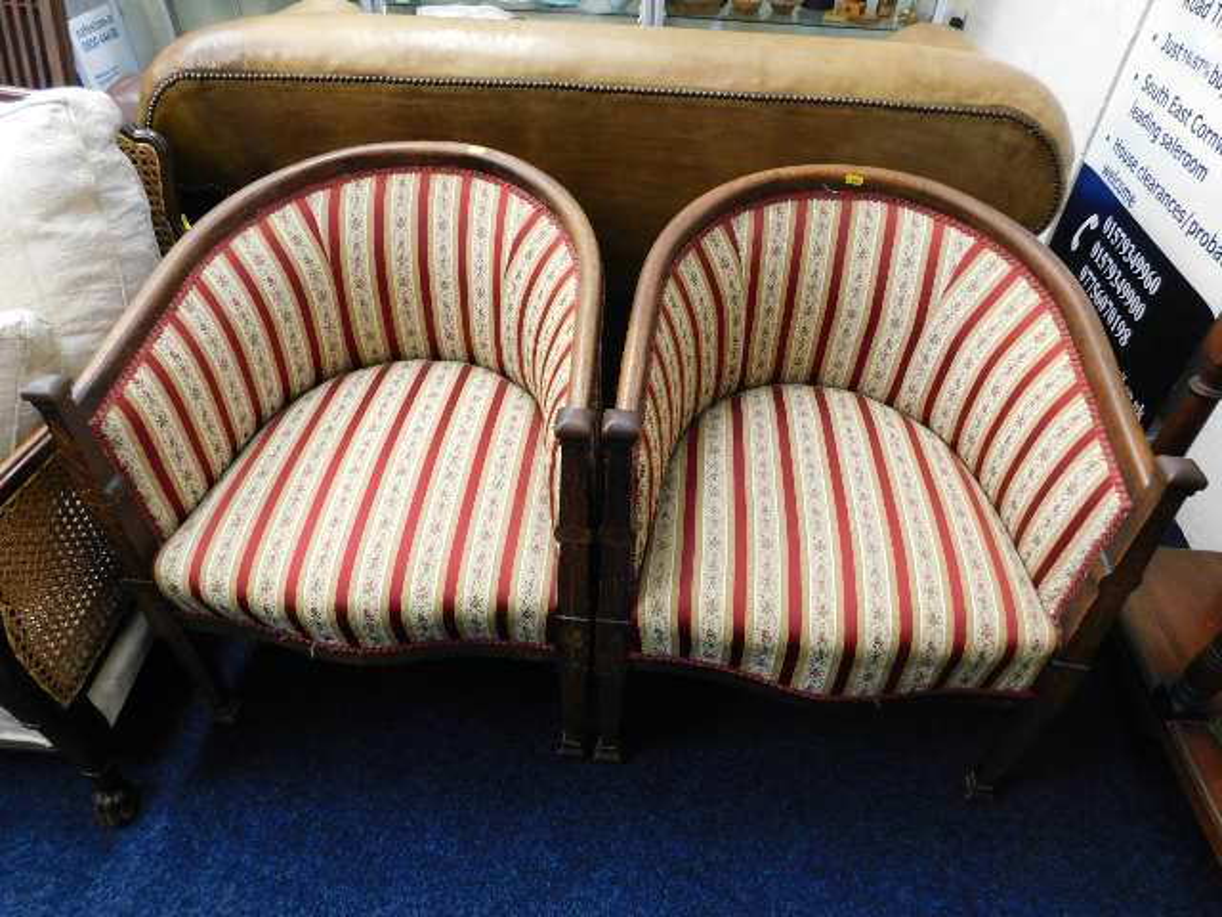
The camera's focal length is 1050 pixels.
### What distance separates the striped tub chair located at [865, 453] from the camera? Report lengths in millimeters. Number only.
1211

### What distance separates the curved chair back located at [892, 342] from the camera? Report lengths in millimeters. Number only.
1258

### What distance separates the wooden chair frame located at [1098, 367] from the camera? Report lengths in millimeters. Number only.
1030

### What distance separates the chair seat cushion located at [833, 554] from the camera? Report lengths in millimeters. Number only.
1091

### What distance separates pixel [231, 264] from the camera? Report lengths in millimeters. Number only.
1165

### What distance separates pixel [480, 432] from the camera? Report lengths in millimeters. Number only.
1208

